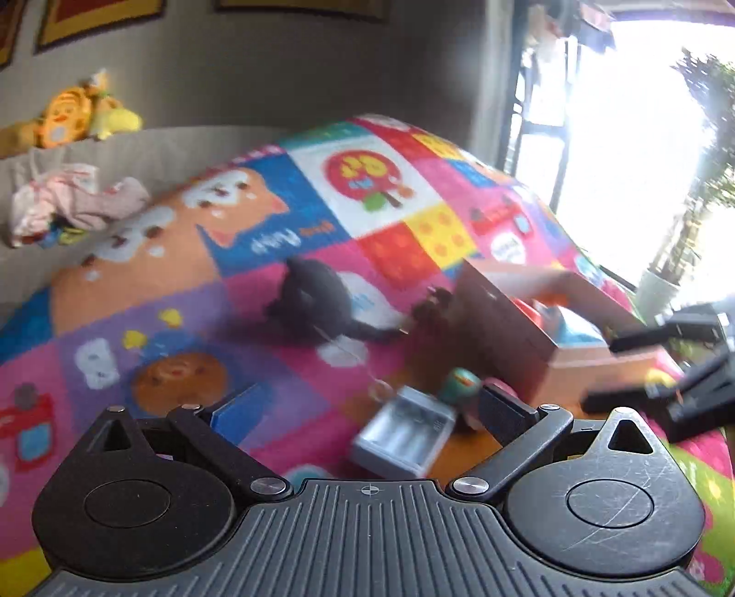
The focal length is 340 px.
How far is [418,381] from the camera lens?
0.30 meters

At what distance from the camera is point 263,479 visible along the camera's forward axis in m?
0.06

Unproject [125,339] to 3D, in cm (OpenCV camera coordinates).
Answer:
(-22.5, 3.3, 25.9)

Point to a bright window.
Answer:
[643,138]

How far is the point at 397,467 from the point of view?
19.8 cm

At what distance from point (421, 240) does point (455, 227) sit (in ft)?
0.26

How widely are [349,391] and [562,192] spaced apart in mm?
3027

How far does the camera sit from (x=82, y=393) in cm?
20.9

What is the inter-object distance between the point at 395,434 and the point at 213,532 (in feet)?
0.64

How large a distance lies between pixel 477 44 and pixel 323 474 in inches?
38.89

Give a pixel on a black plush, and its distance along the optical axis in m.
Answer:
(317, 299), 0.294 m

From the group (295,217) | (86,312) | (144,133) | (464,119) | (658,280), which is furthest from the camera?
(658,280)

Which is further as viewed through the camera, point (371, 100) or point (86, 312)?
point (371, 100)

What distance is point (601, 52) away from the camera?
5.327ft

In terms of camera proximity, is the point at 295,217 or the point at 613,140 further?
the point at 613,140

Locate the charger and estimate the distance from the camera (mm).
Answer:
(404, 436), 226 mm

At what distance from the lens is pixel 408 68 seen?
3.575 ft

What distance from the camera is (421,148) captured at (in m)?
0.64

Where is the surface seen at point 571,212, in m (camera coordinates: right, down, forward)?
(1.759, -0.787, 2.548)

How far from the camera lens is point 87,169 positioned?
0.78m
